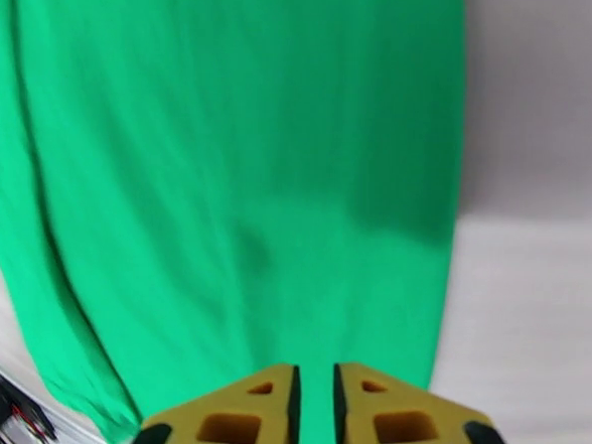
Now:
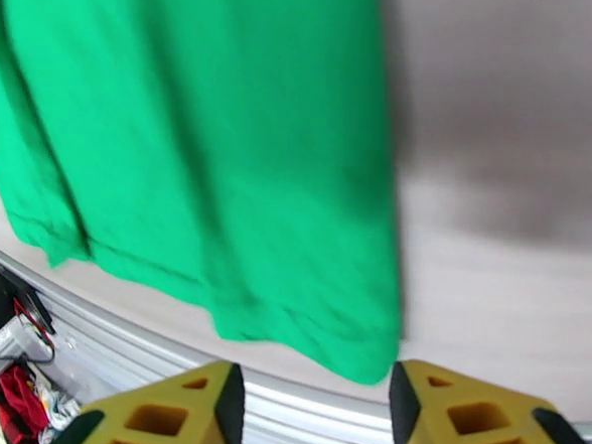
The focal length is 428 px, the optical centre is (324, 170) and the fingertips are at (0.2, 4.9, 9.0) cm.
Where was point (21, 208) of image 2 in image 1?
[61, 382]
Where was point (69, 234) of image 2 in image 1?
[130, 426]
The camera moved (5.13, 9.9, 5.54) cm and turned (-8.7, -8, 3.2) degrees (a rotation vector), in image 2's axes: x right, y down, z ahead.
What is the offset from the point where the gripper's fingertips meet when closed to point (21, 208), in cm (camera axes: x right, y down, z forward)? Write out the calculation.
In image 1: (61, 382)
Lens distortion: small
Without the rotation = (61, 382) rotated by (8.7, 8, -3.2) degrees = (158, 306)
Shift in x = 158 − 21 = 137 px
Pixels from centre = 158 − 324 = -166 px
Depth = (focal length × move right − pixels from centre × move ahead) / shift = (428 × 5.13 − (-166) × 5.54) / 137 = (2195.64 − (-919.64)) / 137 = 3115.28 / 137 = 22.7 cm
Right of the camera ≈ -20.4 cm
Down from the camera ≈ 2.6 cm
Offset = (right, down, depth) − fingertips = (-20.4, 2.6, 22.7) − (0.2, 4.9, 9.0) = (-20.6, -2.3, 13.7) cm
Between the fingers? no
